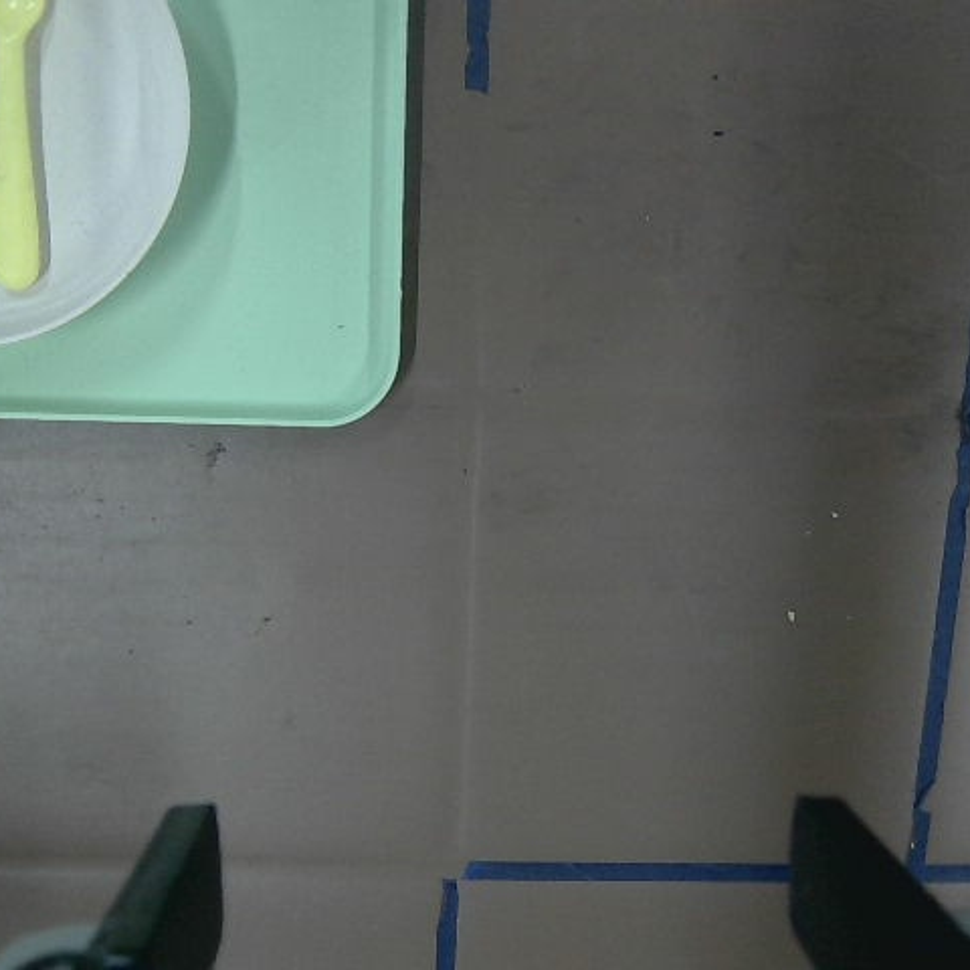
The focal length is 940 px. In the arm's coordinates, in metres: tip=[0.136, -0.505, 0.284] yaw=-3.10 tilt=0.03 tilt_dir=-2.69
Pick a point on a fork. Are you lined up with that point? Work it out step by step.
Fork: pixel (11, 207)
Where the gripper would land: (443, 554)
Gap right in the image ≈ -0.185 m
Gap up in the image ≈ 0.160 m
Image right, in the arm's axes = (cos(yaw), sin(yaw)) = (cos(-3.10), sin(-3.10)) = (-0.999, -0.042)
Image up, in the arm's axes = (-sin(yaw), cos(yaw)) = (0.042, -0.999)
Move = gap right × image right + gap up × image up = -0.185 × (-0.999, -0.042) + 0.160 × (0.042, -0.999) = (0.192, -0.152) m
Goal = tip + move = (0.136, -0.505) + (0.192, -0.152) = (0.328, -0.657) m
Length of the move = √(0.192² + (-0.152)²) = 0.245 m
Lined up (within 0.02 m)? 0.245 ≥ 0.02, so no
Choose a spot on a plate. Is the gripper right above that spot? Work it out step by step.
Plate: pixel (110, 65)
Where the gripper would land: (443, 554)
Gap right in the image ≈ -0.141 m
Gap up in the image ≈ 0.220 m
Image right, in the arm's axes = (cos(yaw), sin(yaw)) = (cos(-3.10), sin(-3.10)) = (-0.999, -0.042)
Image up, in the arm's axes = (-sin(yaw), cos(yaw)) = (0.042, -0.999)
Move = gap right × image right + gap up × image up = -0.141 × (-0.999, -0.042) + 0.220 × (0.042, -0.999) = (0.150, -0.214) m
Goal = tip + move = (0.136, -0.505) + (0.150, -0.214) = (0.286, -0.719) m
Length of the move = √(0.150² + (-0.214)²) = 0.261 m
Lined up (within 0.02 m)? 0.261 ≥ 0.02, so no
